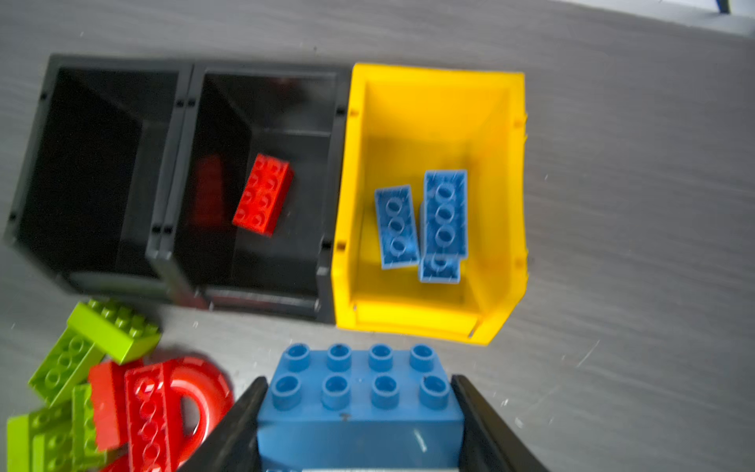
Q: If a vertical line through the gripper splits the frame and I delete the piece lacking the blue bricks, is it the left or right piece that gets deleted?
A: left
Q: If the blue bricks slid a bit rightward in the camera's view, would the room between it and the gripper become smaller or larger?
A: larger
